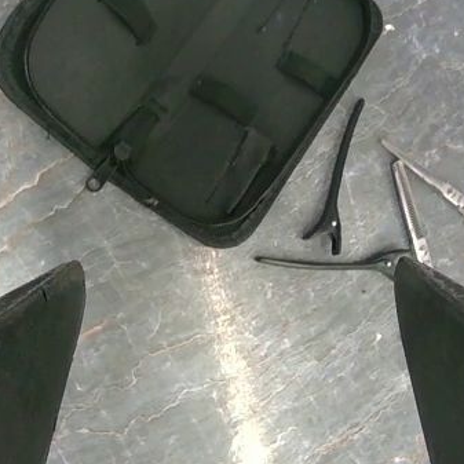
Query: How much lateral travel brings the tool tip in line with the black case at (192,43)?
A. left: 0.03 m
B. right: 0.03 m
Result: A.
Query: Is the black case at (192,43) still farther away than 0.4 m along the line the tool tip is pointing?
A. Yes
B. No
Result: B.
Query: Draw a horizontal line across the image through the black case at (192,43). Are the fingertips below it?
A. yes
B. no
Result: A.
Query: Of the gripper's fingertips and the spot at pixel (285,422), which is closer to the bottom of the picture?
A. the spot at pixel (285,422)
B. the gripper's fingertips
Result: A.
